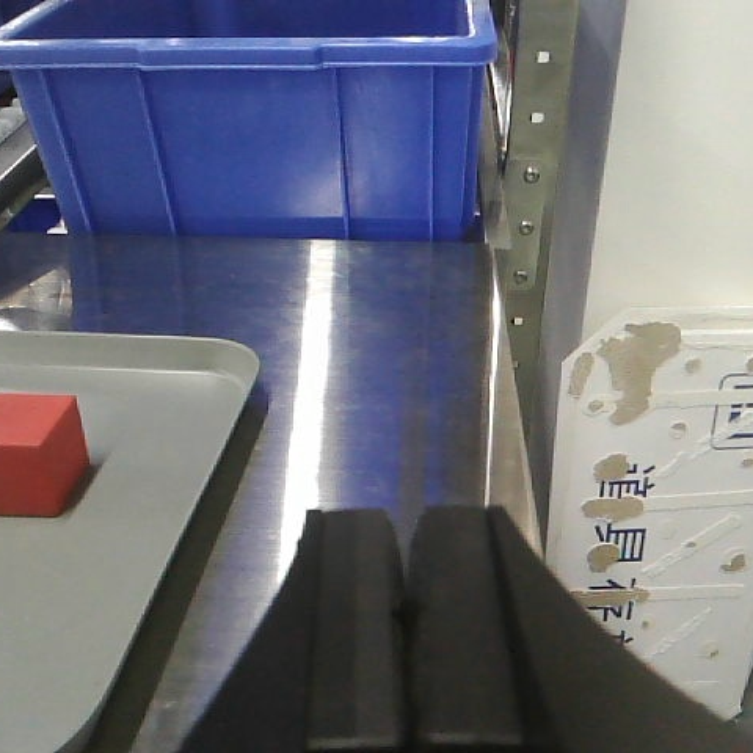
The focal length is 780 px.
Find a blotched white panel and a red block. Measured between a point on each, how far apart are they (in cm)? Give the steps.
Blotched white panel: pixel (703, 488), depth ≈ 92.5 cm
Red block: pixel (18, 452), depth ≈ 30.2 cm
Gap across the image ≈ 51.0 cm
Depth gap = 92.5 - 30.2 = 62.3 cm
Total distance = √(gap across the image² + depth gap²) = √(51.0² + 62.3²) = 80.5 cm
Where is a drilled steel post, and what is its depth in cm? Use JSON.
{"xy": [531, 189], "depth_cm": 69.3}
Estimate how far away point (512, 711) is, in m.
0.079
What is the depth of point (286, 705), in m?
0.074
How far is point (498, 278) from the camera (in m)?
0.527
